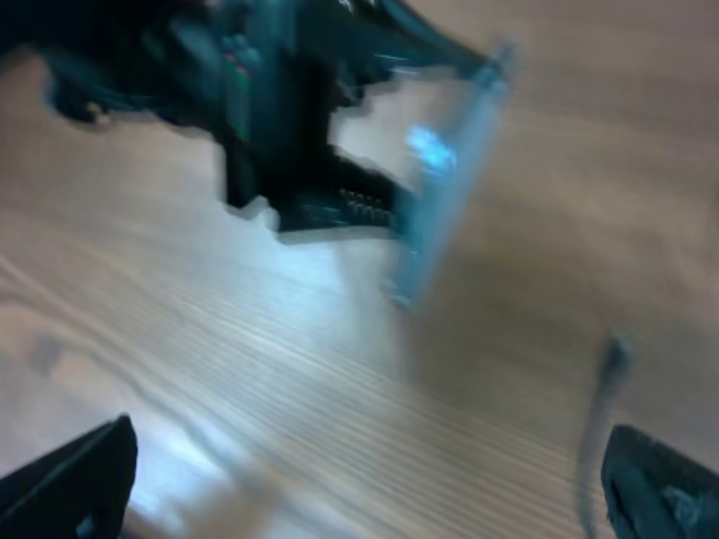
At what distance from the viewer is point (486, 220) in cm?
43.1

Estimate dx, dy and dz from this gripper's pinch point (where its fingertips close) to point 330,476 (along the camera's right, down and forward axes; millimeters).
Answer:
(-26, 142, 320)

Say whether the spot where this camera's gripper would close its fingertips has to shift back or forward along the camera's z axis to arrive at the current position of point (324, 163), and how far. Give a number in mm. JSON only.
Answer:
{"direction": "forward", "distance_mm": 158}

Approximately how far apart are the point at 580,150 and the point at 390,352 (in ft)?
0.801

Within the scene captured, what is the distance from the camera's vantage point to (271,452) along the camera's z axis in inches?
17.14

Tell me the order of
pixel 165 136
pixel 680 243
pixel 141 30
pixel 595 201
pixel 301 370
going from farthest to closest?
pixel 165 136
pixel 301 370
pixel 595 201
pixel 680 243
pixel 141 30

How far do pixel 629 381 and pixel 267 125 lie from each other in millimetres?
327

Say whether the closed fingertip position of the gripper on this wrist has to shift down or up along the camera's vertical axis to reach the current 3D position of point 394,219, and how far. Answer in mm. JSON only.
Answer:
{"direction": "up", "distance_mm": 58}

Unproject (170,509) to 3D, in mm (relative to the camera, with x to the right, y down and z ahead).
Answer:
(-175, 223, 451)

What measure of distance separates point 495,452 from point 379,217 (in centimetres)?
24.8

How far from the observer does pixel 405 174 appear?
0.466 meters

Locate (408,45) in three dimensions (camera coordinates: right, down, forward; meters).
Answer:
(0.018, -0.081, 0.175)

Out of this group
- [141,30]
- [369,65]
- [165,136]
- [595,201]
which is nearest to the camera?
[369,65]

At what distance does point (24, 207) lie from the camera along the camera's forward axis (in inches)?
24.15

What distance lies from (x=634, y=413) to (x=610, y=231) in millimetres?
145

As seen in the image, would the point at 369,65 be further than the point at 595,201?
No

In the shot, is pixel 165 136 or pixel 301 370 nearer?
pixel 301 370

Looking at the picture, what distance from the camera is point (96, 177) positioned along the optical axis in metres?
0.589

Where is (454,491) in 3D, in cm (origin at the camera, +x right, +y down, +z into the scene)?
(7.5, 17.6, 38.1)

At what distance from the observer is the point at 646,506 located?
0.080 metres

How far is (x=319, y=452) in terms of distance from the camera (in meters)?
0.422

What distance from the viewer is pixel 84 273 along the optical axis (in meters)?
0.556

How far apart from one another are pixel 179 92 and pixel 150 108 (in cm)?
2.1

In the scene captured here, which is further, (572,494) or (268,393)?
(268,393)

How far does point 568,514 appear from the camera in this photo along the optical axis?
35.4cm

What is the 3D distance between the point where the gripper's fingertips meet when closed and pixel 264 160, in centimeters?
15.1

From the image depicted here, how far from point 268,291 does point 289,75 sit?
12.16 inches
